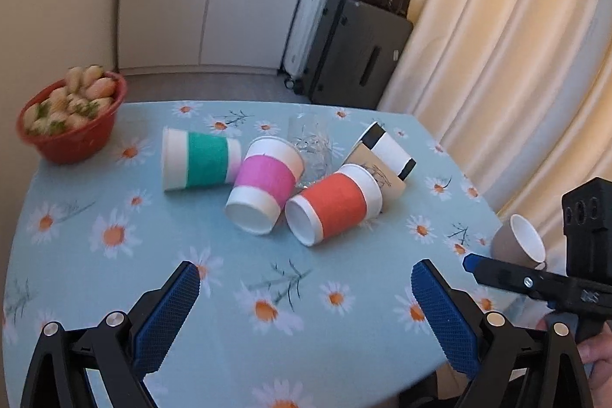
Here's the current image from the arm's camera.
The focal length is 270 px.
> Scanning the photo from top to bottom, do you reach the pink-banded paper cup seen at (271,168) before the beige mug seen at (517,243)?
Yes.
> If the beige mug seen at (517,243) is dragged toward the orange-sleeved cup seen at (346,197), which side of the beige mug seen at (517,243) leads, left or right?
Left.
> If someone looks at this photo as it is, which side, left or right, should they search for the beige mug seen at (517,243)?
Right.
